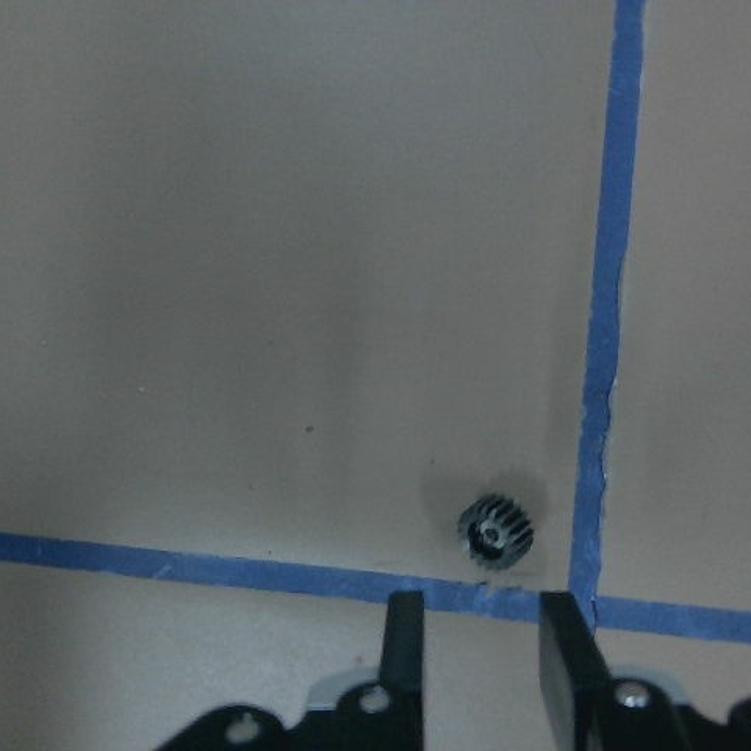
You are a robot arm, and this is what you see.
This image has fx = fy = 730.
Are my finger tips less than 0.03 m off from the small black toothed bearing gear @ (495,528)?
No.
